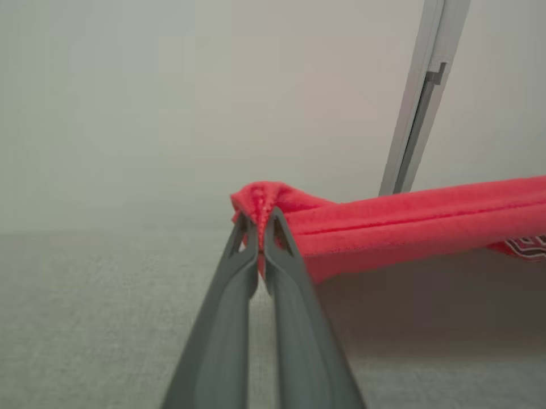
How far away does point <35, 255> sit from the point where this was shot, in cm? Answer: Close to 25.6cm.
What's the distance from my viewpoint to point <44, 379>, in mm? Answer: Somewhere near 159mm.
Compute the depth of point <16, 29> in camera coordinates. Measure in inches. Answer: 16.8in from the camera.
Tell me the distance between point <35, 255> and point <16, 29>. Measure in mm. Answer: Best guess: 436mm.
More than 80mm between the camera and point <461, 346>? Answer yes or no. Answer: Yes.
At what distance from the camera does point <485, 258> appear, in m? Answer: About 0.252m from the camera.
